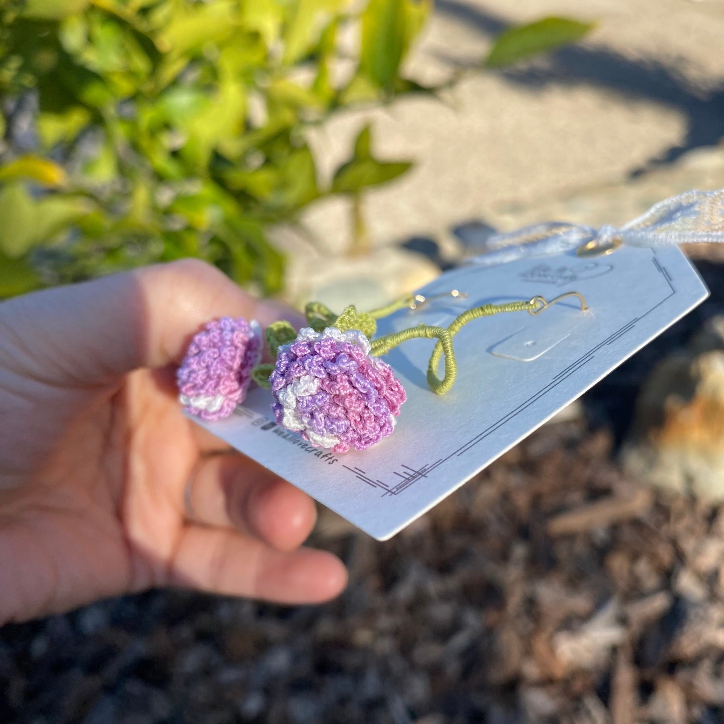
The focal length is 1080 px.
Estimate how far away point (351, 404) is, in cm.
16.1
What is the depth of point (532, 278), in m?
0.191
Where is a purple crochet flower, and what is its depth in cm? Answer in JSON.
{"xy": [334, 390], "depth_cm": 16.1}
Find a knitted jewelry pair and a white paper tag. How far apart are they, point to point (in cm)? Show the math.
Knitted jewelry pair: pixel (322, 369), depth ≈ 16.1 cm
White paper tag: pixel (483, 381), depth ≈ 17.2 cm
Gap across the image ≈ 2.5 cm
Depth gap = 17.2 - 16.1 = 1.1 cm
Distance = √(gap across the image² + depth gap²) = √(2.5² + 1.1²) = 2.7 cm
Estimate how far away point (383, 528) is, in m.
0.153
